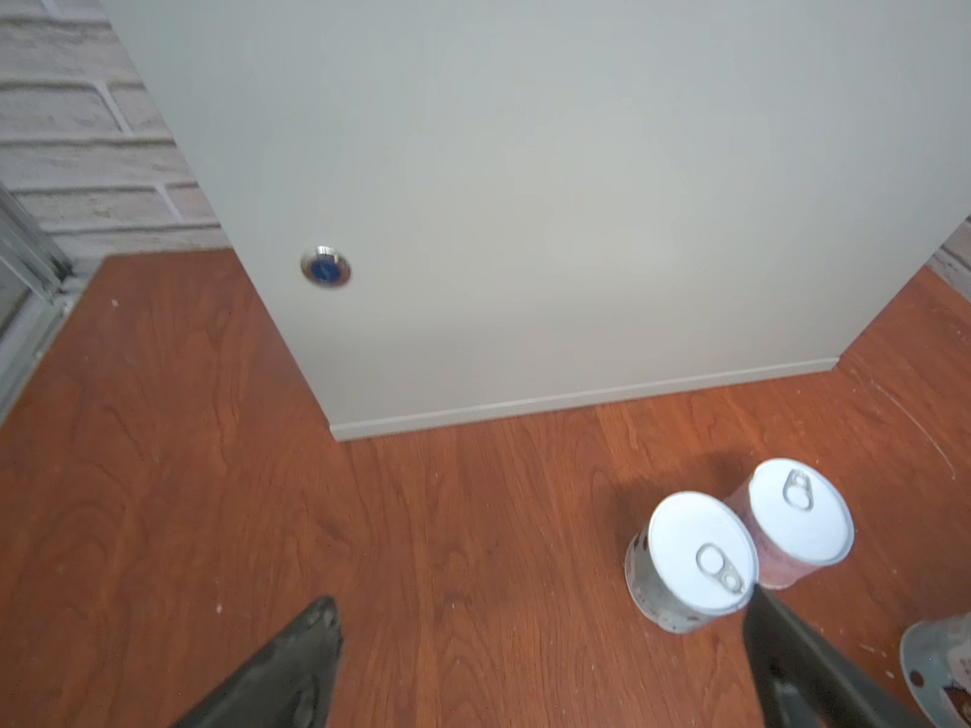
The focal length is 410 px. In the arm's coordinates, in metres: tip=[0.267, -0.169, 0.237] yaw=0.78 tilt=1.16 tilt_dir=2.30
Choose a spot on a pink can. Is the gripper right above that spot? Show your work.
Pink can: at (791, 506)
Where the gripper would land: (503, 702)
Offset right in the image: about 0.205 m
Offset up in the image: about 0.104 m
Image right, in the arm's axes = (cos(yaw), sin(yaw)) = (cos(0.78), sin(0.78)) = (0.711, 0.703)
Image up, in the arm's axes = (-sin(yaw), cos(yaw)) = (-0.703, 0.711)
Move = offset right * image right + offset up * image up = 0.205 * (0.711, 0.703) + 0.104 * (-0.703, 0.711) = (0.073, 0.218) m
New position = tip + move = (0.267, -0.169) + (0.073, 0.218) = (0.340, 0.049) m
Distance to move = sqrt(0.073^2 + 0.218^2) = 0.230 m
Lined up (within 0.02 m)? 0.230 >= 0.02, so no
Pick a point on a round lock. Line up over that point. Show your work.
Round lock: at (325, 266)
Where the gripper would land: (503, 702)
Offset right in the image: about -0.118 m
Offset up in the image: about 0.182 m
Image right, in the arm's axes = (cos(yaw), sin(yaw)) = (cos(0.78), sin(0.78)) = (0.711, 0.703)
Image up, in the arm's axes = (-sin(yaw), cos(yaw)) = (-0.703, 0.711)
Move = offset right * image right + offset up * image up = -0.118 * (0.711, 0.703) + 0.182 * (-0.703, 0.711) = (-0.212, 0.046) m
New position = tip + move = (0.267, -0.169) + (-0.212, 0.046) = (0.055, -0.123) m
Distance to move = sqrt((-0.212)^2 + 0.046^2) = 0.217 m
Already lined up (within 0.02 m)? 0.217 >= 0.02, so no
